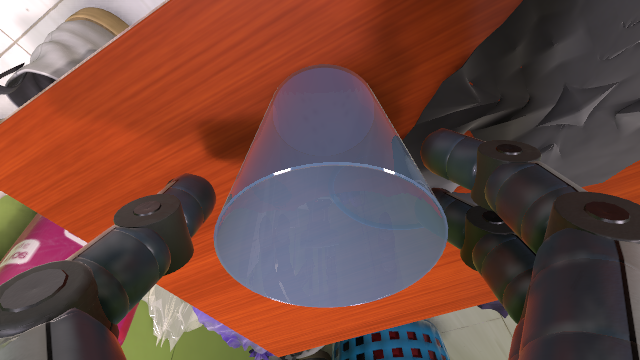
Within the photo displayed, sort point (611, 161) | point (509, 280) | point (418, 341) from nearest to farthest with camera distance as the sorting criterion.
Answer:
point (509, 280) < point (611, 161) < point (418, 341)

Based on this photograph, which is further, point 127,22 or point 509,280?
point 127,22

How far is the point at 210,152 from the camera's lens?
6.81 inches

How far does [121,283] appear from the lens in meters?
0.085

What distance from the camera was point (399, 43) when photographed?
5.46 inches

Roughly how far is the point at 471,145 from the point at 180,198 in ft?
0.300

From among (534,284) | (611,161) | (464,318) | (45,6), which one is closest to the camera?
(534,284)

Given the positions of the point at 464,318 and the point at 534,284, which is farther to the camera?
the point at 464,318

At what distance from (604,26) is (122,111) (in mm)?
200

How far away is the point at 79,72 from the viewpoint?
14.4 cm

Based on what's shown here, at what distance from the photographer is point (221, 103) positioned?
0.155 metres

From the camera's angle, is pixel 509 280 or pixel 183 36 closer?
pixel 509 280

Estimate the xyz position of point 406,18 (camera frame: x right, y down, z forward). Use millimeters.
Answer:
(33, -61, 132)

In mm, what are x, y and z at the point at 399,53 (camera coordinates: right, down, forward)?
(32, -51, 141)

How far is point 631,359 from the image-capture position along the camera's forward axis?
0.137ft

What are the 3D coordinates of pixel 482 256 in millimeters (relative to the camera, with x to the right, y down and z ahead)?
(47, 22, 103)

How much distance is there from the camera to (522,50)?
5.50 inches

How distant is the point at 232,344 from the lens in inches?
28.25

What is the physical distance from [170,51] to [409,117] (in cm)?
10.5

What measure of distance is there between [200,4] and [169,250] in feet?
0.288

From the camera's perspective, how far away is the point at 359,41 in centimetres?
13.8

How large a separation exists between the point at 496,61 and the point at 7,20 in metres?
0.595

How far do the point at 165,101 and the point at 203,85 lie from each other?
20mm
